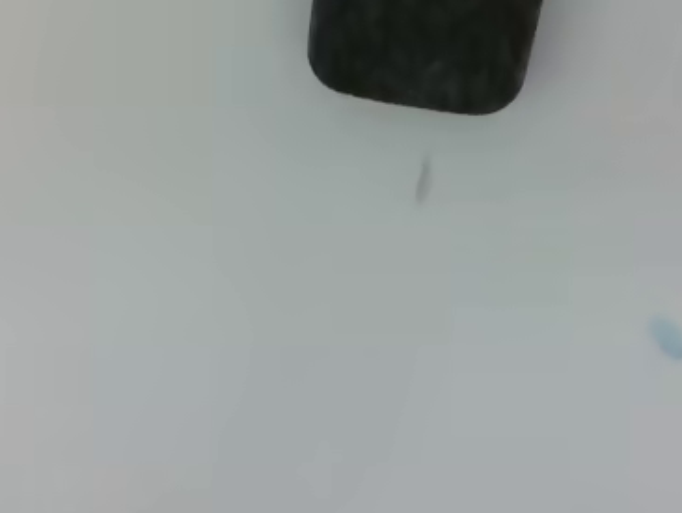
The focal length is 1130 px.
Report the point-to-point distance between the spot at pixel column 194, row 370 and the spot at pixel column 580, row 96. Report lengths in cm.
11.9
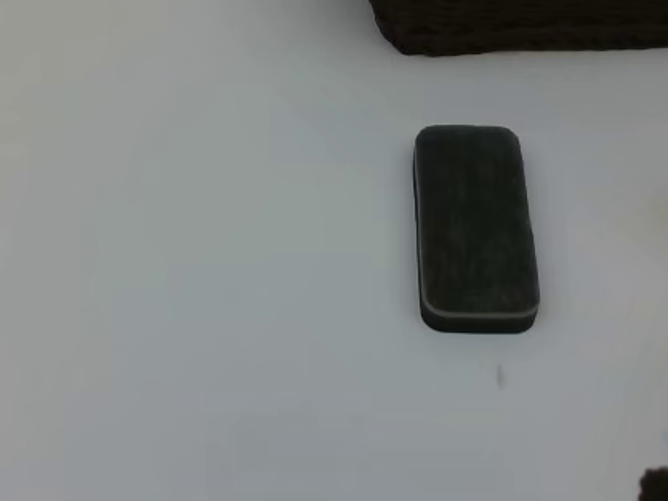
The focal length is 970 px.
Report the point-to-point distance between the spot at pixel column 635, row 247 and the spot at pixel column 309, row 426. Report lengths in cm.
17.5
